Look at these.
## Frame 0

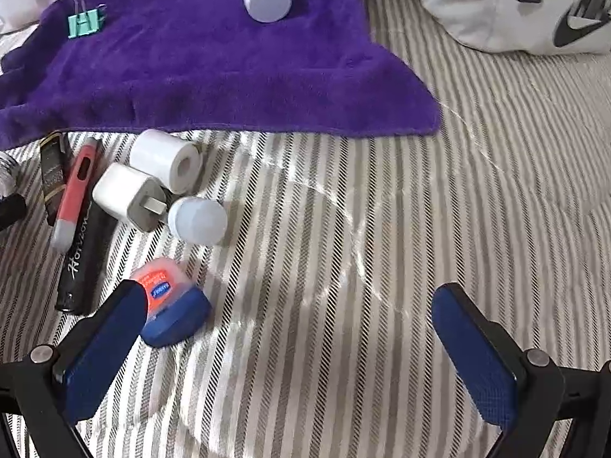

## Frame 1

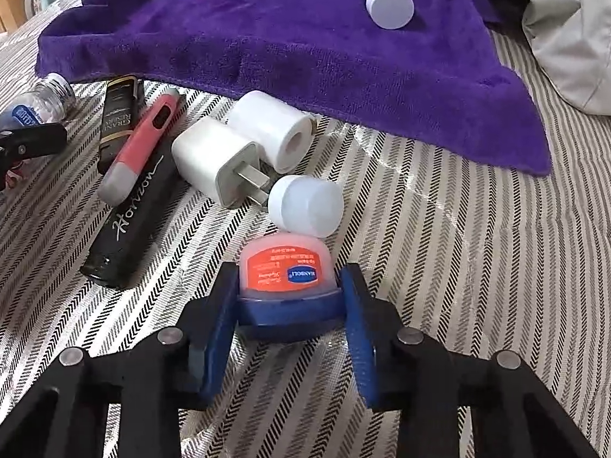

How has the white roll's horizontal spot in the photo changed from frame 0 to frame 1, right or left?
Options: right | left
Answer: right
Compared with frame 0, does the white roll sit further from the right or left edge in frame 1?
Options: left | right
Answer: left
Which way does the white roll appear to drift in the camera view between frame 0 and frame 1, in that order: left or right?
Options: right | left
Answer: right
